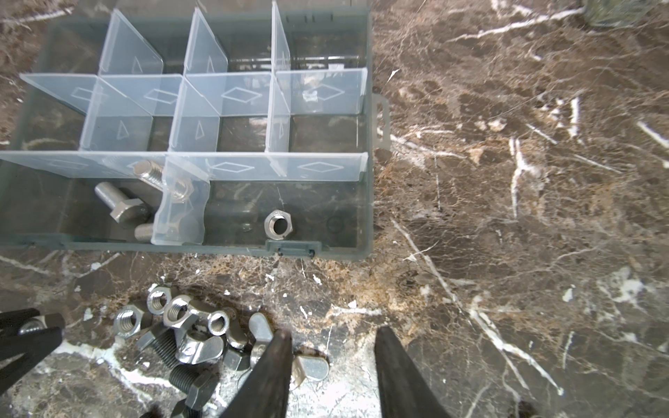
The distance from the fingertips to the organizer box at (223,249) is 105 mm.
